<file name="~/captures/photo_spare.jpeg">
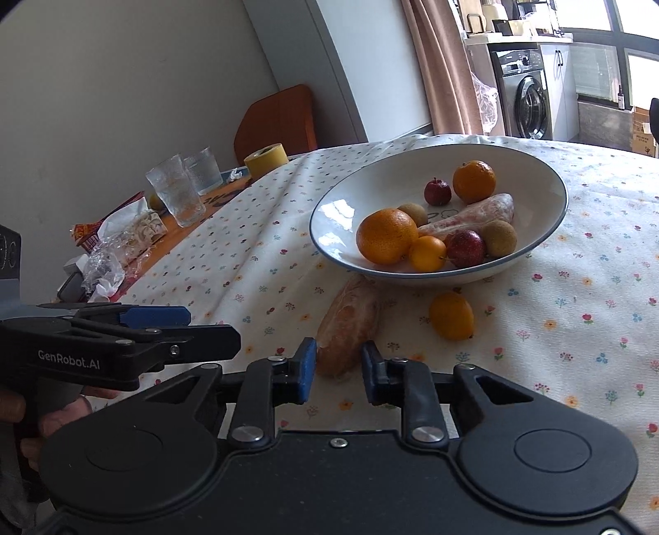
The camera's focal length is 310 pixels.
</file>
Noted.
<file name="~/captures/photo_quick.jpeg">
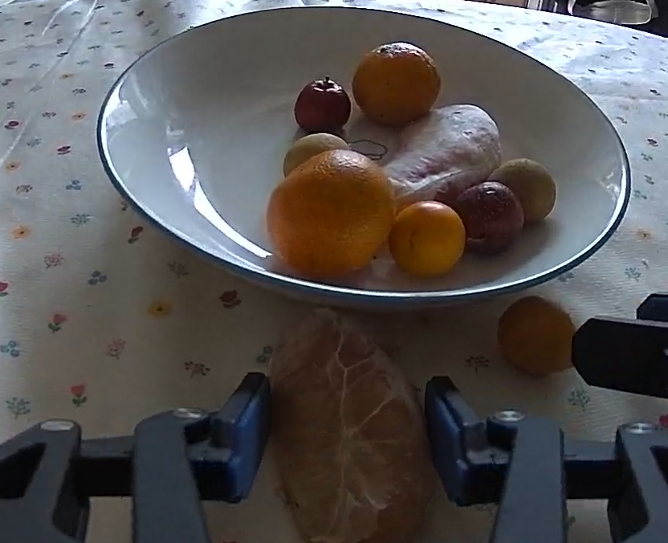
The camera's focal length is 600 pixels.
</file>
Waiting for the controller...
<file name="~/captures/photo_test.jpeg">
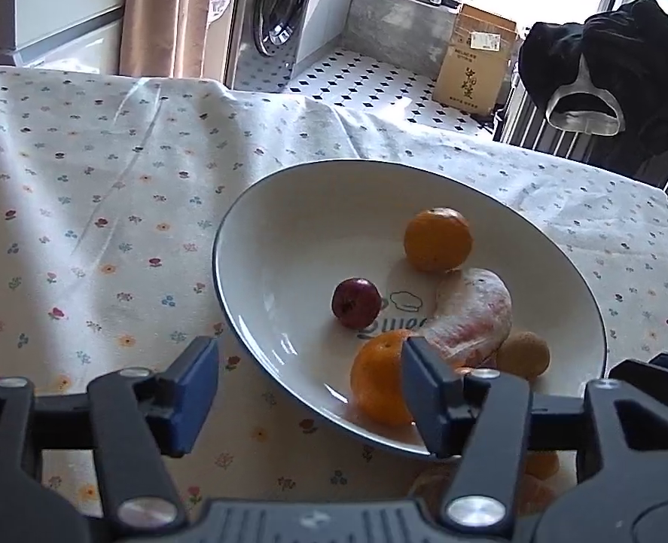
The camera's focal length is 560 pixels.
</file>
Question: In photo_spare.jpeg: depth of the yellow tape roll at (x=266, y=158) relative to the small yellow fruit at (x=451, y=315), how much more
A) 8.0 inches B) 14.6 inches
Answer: B

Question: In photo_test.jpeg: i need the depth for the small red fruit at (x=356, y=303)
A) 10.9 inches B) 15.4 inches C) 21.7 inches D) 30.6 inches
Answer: A

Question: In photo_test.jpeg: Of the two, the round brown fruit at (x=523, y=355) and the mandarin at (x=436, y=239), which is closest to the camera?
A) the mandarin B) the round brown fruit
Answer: B

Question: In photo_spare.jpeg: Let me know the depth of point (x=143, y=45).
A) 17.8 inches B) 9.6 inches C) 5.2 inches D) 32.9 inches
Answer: D

